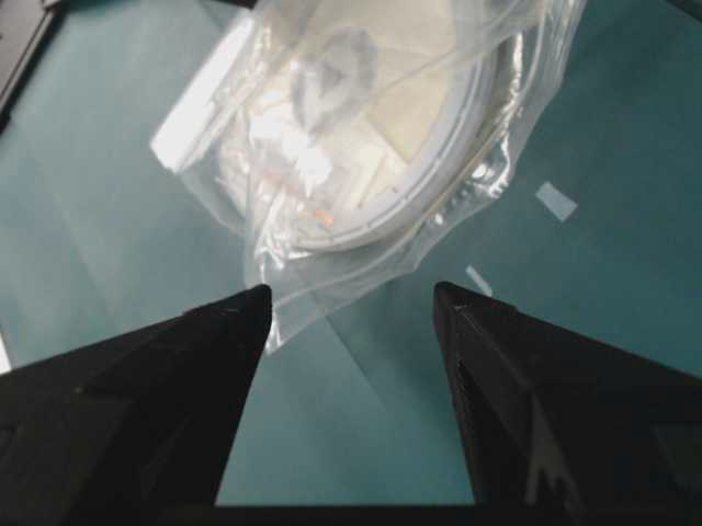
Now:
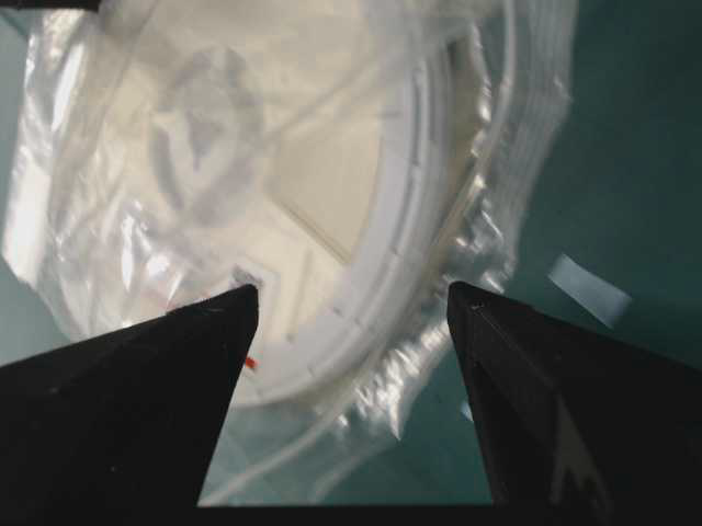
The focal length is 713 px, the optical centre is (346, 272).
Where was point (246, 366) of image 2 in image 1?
[324, 222]
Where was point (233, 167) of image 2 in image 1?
[347, 100]
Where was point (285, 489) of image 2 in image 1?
[332, 303]
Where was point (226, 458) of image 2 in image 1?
[294, 284]
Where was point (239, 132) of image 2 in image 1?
[357, 79]
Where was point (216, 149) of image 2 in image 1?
[338, 88]
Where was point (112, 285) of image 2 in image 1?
[238, 168]
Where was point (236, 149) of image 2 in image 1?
[352, 89]
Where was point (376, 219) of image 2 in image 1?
[432, 139]
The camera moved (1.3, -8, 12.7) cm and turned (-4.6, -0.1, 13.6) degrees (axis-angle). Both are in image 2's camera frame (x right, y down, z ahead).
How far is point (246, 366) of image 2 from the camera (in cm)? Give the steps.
Match in image 1: (324, 222)
Lens distortion: small
Without the rotation = (324, 222) rotated by (4.6, 0.1, -13.6) degrees = (307, 171)
Disparity in y = 171 - 366 = -195 px
Pixels from centre = 171 - 272 = -101 px
Depth = (focal length * move down - pixels from centre * move ahead) / disparity = (713 * (-8) - (-101) * 12.7) / (-195) = (-5704 - (-1282.7)) / (-195) = -4421.3 / (-195) = 22.7 cm
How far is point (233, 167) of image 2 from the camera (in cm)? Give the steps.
Match in image 1: (347, 100)
Lens distortion: small
Without the rotation = (347, 100) rotated by (4.6, 0.1, -13.6) degrees = (300, 43)
Disparity in y = 43 - 167 = -124 px
Pixels from centre = 43 - 272 = -229 px
Depth = (focal length * move down - pixels from centre * move ahead) / disparity = (713 * (-8) - (-229) * 12.7) / (-124) = (-5704 - (-2908.3)) / (-124) = -2795.7 / (-124) = 22.5 cm
